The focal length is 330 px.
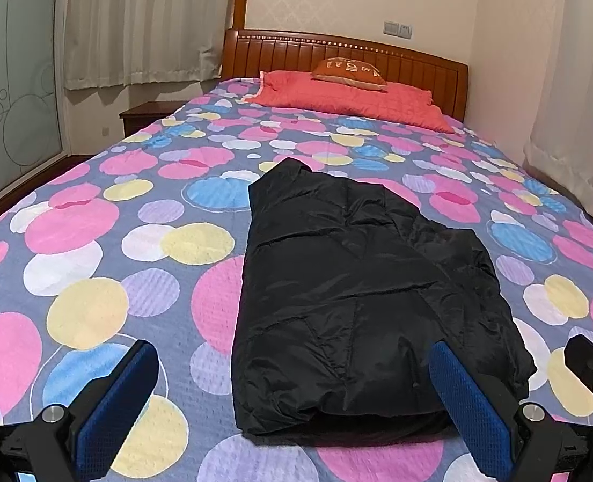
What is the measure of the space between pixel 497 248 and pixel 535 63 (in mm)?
1036

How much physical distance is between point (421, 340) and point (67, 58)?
2626 mm

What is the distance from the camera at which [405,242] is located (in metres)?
0.31

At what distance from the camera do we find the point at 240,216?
512 mm

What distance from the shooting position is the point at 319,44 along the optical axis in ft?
5.39

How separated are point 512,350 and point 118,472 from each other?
0.32 metres

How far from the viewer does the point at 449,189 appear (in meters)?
0.70

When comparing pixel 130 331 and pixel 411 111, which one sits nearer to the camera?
pixel 130 331

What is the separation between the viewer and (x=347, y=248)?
302 millimetres

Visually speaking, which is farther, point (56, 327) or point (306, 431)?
point (56, 327)

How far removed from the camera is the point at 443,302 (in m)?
0.24

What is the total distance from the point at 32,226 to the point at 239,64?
1629 millimetres

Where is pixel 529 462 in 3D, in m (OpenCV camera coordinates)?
(0.050, 0.046, 0.044)

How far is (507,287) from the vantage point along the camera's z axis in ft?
1.41

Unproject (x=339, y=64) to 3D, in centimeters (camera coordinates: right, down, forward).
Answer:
(20.3, -84.5, 141.0)

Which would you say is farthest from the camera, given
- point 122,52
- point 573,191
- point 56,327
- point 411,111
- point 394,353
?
point 122,52

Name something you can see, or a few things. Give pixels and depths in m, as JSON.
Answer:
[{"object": "folded black puffy quilted jacket", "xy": [359, 301], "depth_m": 0.239}, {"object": "circle-patterned bed", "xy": [80, 248], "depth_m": 0.391}]

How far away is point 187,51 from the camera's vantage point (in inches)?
65.91
